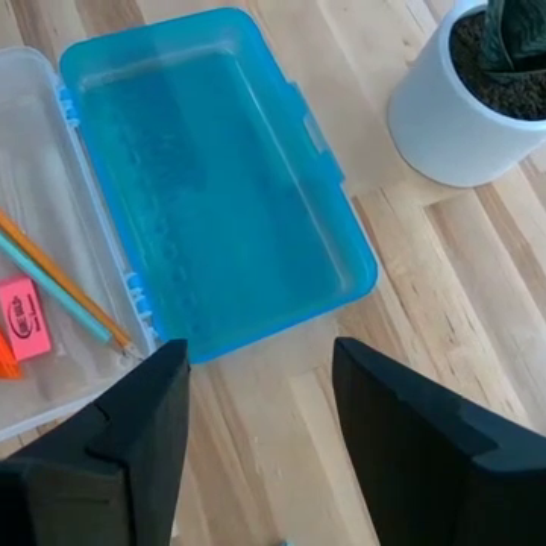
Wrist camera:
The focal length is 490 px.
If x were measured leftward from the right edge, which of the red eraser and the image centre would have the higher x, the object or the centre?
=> the object
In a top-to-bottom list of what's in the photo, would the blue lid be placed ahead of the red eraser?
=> yes
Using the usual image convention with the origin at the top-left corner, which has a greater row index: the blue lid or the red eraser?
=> the red eraser
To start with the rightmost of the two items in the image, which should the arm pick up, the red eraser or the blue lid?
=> the blue lid
